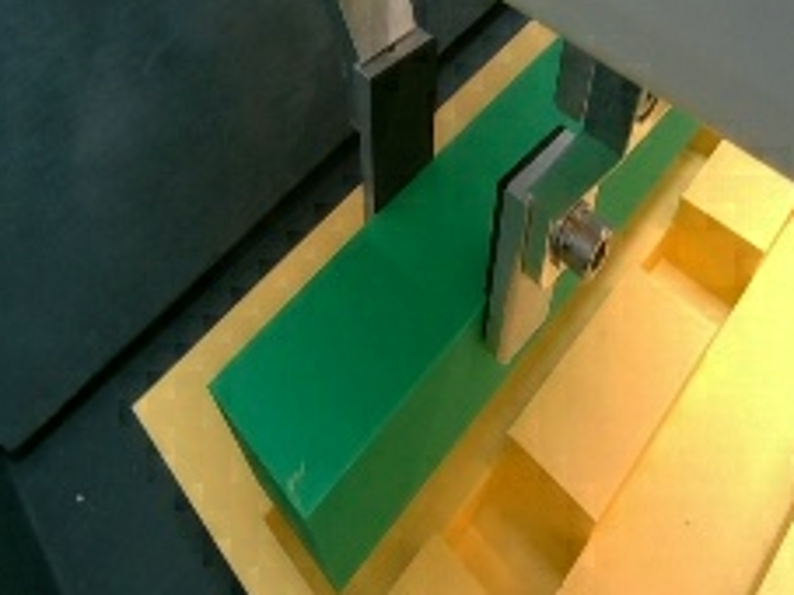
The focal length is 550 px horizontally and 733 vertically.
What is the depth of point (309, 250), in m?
0.209
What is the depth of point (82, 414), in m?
0.252
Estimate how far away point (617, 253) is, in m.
0.210
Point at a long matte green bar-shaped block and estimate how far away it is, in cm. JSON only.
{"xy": [351, 397], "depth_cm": 12.2}
